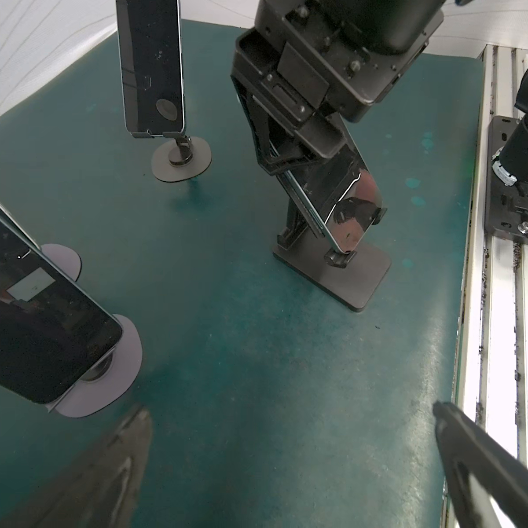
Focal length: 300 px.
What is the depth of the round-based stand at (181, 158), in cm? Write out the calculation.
Physical size ~ 8.2 cm
Edge pixels: (151, 165), (211, 153)
Size in the image = sqrt((211 - 151)**2 + (165 - 153)**2) = 61 px
Depth = focal length * physical size / size in the image = 300 * 8.2 / 61 = 40.3 cm
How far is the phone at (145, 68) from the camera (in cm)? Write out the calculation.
Physical size ~ 6.9 cm
Edge pixels: (121, 69), (181, 67)
Size in the image = sqrt((181 - 121)**2 + (69 - 67)**2) = 60 px
Depth = focal length * physical size / size in the image = 300 * 6.9 / 60 = 34.5 cm
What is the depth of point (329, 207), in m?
0.239
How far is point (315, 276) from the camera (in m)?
0.302
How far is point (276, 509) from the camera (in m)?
0.215
